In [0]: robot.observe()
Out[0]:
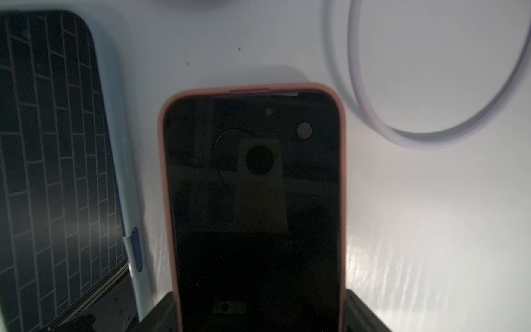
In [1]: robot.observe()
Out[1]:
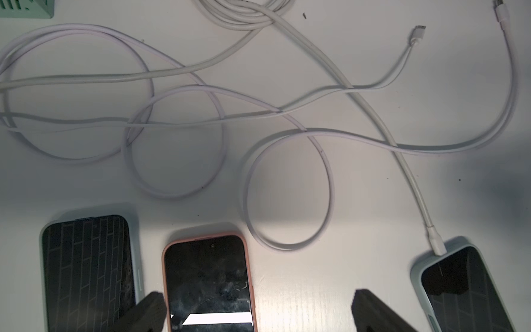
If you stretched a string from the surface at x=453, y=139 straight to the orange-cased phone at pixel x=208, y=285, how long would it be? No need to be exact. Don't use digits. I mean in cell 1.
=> Eleven inches
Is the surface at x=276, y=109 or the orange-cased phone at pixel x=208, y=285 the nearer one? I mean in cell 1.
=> The orange-cased phone at pixel x=208, y=285
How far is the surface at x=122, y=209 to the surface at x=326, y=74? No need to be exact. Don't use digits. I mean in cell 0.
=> Four inches
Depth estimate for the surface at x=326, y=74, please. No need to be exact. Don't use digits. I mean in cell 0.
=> Four inches
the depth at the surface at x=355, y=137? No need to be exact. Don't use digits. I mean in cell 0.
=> Four inches
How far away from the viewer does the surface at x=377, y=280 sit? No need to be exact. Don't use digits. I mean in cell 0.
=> Four inches
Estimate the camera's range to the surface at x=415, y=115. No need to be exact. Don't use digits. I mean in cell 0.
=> Four inches
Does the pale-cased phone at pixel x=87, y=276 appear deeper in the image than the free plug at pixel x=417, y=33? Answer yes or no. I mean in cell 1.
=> No
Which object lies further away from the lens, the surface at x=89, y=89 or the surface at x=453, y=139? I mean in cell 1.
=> The surface at x=453, y=139
